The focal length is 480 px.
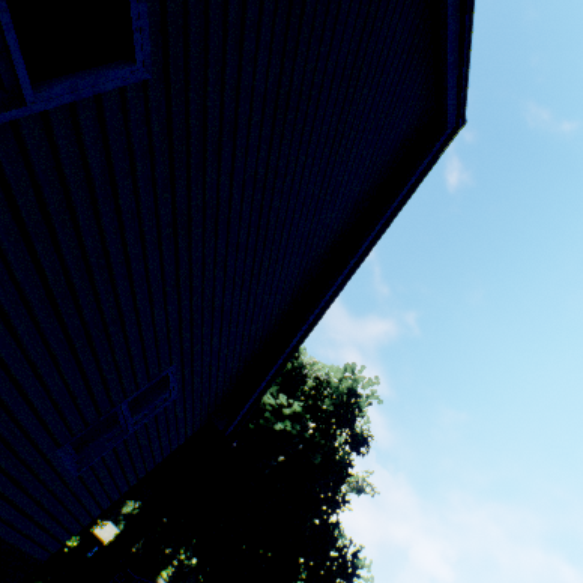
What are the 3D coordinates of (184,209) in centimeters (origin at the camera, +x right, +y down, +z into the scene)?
(-93, -73, 450)

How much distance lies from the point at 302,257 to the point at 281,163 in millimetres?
2398

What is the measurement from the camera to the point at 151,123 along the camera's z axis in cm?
359

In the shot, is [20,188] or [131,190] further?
[131,190]

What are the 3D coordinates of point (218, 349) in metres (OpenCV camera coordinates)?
(-1.04, 0.87, 7.31)

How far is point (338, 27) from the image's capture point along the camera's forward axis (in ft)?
14.4

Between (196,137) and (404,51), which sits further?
(404,51)

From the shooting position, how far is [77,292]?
420 cm

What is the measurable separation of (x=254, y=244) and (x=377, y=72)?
242cm

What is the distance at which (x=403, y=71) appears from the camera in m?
5.86

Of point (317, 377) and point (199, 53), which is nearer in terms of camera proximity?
point (199, 53)

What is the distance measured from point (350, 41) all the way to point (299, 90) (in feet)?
2.37

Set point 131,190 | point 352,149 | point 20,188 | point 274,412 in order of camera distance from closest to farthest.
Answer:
point 20,188 < point 131,190 < point 352,149 < point 274,412

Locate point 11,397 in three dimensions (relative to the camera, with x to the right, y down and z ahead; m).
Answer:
(-2.38, 0.92, 4.47)

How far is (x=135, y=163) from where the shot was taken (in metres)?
3.73

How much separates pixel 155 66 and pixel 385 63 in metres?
3.08

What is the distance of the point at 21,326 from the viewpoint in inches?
157

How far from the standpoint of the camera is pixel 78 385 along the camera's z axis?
5139 millimetres

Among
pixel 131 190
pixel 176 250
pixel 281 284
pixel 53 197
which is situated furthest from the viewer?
pixel 281 284

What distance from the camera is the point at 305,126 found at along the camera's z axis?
508cm

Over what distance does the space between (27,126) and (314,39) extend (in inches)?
97.4

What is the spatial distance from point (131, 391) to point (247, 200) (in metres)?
2.77

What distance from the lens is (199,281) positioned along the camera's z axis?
5.55 metres
